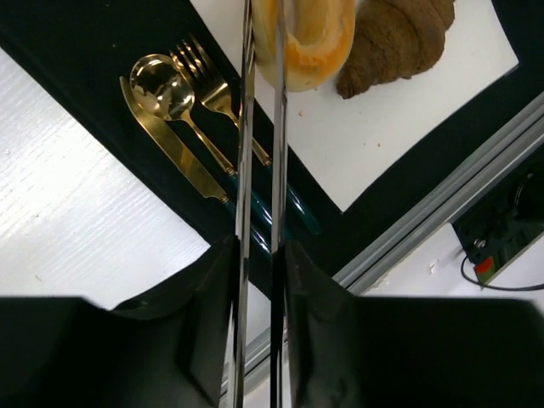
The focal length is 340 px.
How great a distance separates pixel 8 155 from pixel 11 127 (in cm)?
2.0

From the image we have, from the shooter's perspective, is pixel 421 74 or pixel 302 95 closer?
pixel 302 95

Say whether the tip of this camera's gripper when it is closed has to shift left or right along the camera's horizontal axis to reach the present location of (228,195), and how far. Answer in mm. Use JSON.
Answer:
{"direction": "left", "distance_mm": 30}

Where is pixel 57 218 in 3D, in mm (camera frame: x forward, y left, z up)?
(247, 160, -9)

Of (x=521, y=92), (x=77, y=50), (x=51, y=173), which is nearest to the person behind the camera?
(x=77, y=50)

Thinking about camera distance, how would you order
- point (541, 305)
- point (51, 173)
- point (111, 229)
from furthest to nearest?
1. point (541, 305)
2. point (111, 229)
3. point (51, 173)

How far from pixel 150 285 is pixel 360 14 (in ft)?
0.887

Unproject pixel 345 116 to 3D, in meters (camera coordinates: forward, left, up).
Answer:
(0.277, -0.061, 0.075)

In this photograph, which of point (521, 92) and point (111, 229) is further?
point (521, 92)

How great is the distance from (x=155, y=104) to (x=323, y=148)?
0.133 meters

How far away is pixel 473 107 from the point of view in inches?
12.20

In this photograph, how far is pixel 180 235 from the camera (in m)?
0.279

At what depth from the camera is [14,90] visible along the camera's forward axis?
215 mm

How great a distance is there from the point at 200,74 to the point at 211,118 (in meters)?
0.032

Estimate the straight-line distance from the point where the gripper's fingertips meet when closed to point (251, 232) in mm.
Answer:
140

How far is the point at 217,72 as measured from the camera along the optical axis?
0.239m

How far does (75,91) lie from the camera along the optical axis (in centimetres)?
22.0

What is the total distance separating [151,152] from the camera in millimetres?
247

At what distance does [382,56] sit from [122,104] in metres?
0.185

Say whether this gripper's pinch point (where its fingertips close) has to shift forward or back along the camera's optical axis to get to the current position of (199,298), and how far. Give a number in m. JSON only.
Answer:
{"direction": "back", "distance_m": 0.066}

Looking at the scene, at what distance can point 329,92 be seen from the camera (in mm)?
266

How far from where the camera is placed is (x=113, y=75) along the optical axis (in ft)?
0.734

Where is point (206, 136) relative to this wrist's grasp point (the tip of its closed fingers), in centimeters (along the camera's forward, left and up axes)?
(10.6, 4.4, 7.1)

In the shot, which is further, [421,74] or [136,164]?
[421,74]

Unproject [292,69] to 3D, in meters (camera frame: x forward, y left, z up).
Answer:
(0.194, -0.012, 0.080)

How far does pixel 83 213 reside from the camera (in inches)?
9.89

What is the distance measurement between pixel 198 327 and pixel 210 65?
20.2 cm
